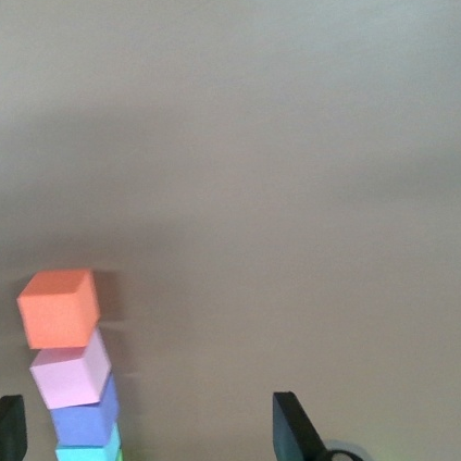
1. What is the distance between the camera and the pink block at pixel x=71, y=375, in inches? Tell me briefly.
It's 17.7 inches away.
2. Determine if the end effector, advanced 20 inches along its pointing direction, would still be short of the orange block at pixel x=59, y=307. (Y/N)
N
3. From the fingertips, how far forward (along the gripper axis) is the dark purple block at pixel x=85, y=424, in inches? Tell me briefly.
11.7 inches.
4. Is the arm lined up on the orange block at pixel x=59, y=307, give or take 2 inches? (Y/N)
N
